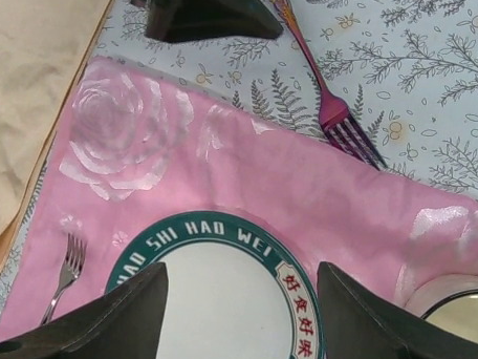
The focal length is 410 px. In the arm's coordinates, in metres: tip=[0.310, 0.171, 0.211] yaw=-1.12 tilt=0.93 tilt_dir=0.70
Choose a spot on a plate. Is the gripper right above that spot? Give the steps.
Plate: at (240, 356)
Spot straight below the gripper: (316, 248)
Gap right in the image ≈ -0.064 m
Gap up in the image ≈ -0.093 m
Image right, in the arm's axes = (cos(yaw), sin(yaw)) = (cos(-1.12), sin(-1.12)) = (0.436, -0.900)
Image up, in the arm's axes = (-sin(yaw), cos(yaw)) = (0.900, 0.436)
Move = gap right × image right + gap up × image up = -0.064 × (0.436, -0.900) + (-0.093) × (0.900, 0.436) = (-0.112, 0.017) m
New position = tip + move = (0.310, 0.171) + (-0.112, 0.017) = (0.198, 0.188) m
Distance to move = √((-0.112)² + 0.017²) = 0.113 m
Lined up (within 0.02 m)? 0.113 ≥ 0.02, so no
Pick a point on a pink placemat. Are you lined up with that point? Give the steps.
Pink placemat: at (150, 150)
Spot straight below the gripper: (316, 248)
Gap right in the image ≈ -0.147 m
Gap up in the image ≈ 0.084 m
Image right, in the arm's axes = (cos(yaw), sin(yaw)) = (cos(-1.12), sin(-1.12)) = (0.436, -0.900)
Image up, in the arm's axes = (-sin(yaw), cos(yaw)) = (0.900, 0.436)
Move = gap right × image right + gap up × image up = -0.147 × (0.436, -0.900) + 0.084 × (0.900, 0.436) = (0.012, 0.169) m
New position = tip + move = (0.310, 0.171) + (0.012, 0.169) = (0.322, 0.340) m
Distance to move = √(0.012² + 0.169²) = 0.169 m
Lined up (within 0.02 m)? 0.169 ≥ 0.02, so no
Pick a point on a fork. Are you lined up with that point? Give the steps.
Fork: at (339, 124)
Spot straight below the gripper: (316, 248)
Gap right in the image ≈ 0.018 m
Gap up in the image ≈ 0.098 m
Image right, in the arm's axes = (cos(yaw), sin(yaw)) = (cos(-1.12), sin(-1.12)) = (0.436, -0.900)
Image up, in the arm's axes = (-sin(yaw), cos(yaw)) = (0.900, 0.436)
Move = gap right × image right + gap up × image up = 0.018 × (0.436, -0.900) + 0.098 × (0.900, 0.436) = (0.096, 0.027) m
New position = tip + move = (0.310, 0.171) + (0.096, 0.027) = (0.406, 0.198) m
Distance to move = √(0.096² + 0.027²) = 0.100 m
Lined up (within 0.02 m)? 0.100 ≥ 0.02, so no
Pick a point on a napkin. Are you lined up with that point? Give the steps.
Napkin: at (15, 27)
Spot straight below the gripper: (316, 248)
Gap right in the image ≈ -0.316 m
Gap up in the image ≈ 0.225 m
Image right, in the arm's axes = (cos(yaw), sin(yaw)) = (cos(-1.12), sin(-1.12)) = (0.436, -0.900)
Image up, in the arm's axes = (-sin(yaw), cos(yaw)) = (0.900, 0.436)
Move = gap right × image right + gap up × image up = -0.316 × (0.436, -0.900) + 0.225 × (0.900, 0.436) = (0.065, 0.383) m
New position = tip + move = (0.310, 0.171) + (0.065, 0.383) = (0.375, 0.554) m
Distance to move = √(0.065² + 0.383²) = 0.388 m
Lined up (within 0.02 m)? 0.388 ≥ 0.02, so no
